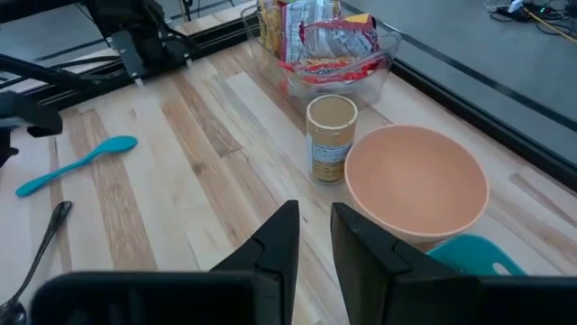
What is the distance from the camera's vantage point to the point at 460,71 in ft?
6.492

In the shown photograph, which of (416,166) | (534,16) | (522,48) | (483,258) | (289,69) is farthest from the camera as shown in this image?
(534,16)

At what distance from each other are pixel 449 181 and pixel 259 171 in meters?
0.249

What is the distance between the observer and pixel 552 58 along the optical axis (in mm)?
1994

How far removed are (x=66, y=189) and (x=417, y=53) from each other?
7.635 ft

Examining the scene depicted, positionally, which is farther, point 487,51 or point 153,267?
point 487,51

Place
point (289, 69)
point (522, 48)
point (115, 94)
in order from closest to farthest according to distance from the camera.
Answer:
point (289, 69) → point (115, 94) → point (522, 48)

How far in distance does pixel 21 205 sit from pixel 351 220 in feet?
1.712

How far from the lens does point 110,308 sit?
35 millimetres

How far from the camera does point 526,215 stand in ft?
1.176

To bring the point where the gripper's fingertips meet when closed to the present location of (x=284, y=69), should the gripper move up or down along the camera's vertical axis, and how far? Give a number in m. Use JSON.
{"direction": "up", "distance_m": 0.160}

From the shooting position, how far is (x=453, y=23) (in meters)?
2.405

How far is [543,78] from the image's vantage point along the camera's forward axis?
1865mm

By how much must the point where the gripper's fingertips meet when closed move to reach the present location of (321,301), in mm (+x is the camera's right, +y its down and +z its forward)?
(25, 129, 202)

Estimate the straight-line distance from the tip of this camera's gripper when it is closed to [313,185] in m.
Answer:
0.299

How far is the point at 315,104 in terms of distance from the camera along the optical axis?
34.6 cm

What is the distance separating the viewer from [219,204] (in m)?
0.397

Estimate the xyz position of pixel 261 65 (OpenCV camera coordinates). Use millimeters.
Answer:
(-53, -196, 583)

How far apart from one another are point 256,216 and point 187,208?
9.7cm

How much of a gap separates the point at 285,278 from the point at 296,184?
346 millimetres

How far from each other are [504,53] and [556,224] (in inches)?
90.03

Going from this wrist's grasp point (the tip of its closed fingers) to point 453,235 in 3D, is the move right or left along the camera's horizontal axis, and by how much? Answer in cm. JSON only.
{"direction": "right", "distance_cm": 14.4}

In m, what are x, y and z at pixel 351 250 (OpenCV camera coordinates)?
(0.017, 0.024, 0.080)

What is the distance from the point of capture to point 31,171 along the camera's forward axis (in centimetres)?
45.5

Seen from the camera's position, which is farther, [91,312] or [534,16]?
[534,16]

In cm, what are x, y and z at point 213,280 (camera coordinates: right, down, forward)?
(-0.9, 1.4, 3.5)

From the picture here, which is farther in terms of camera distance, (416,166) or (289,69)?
(289,69)
